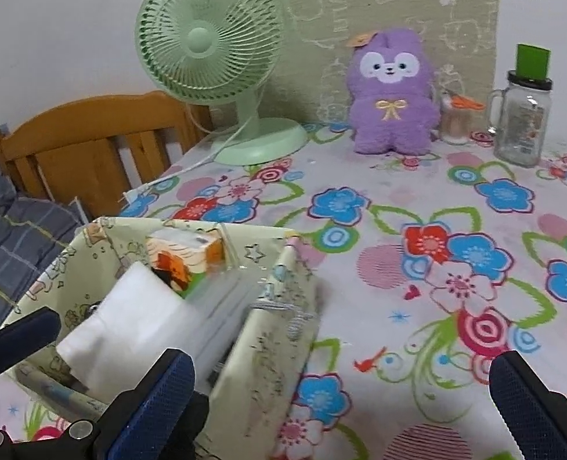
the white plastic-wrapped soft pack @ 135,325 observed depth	20.5 centimeters
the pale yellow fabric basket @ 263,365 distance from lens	17.3 centimeters
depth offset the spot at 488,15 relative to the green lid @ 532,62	8.1 centimeters
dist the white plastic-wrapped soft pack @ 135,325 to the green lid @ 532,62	55.0 centimeters
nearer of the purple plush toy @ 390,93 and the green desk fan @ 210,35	The green desk fan
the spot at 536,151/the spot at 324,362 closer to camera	The spot at 324,362
